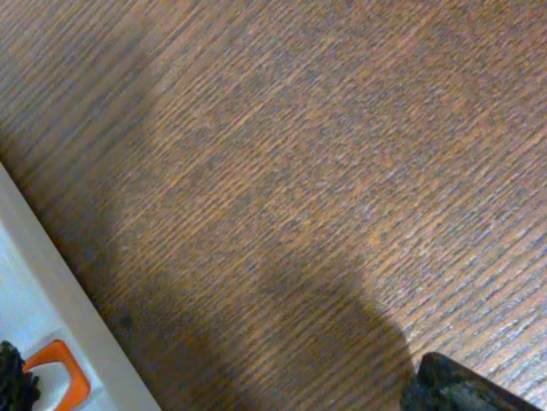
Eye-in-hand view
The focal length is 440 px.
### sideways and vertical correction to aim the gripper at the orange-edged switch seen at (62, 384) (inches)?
Shift 1.4 inches to the left and 0.3 inches down.

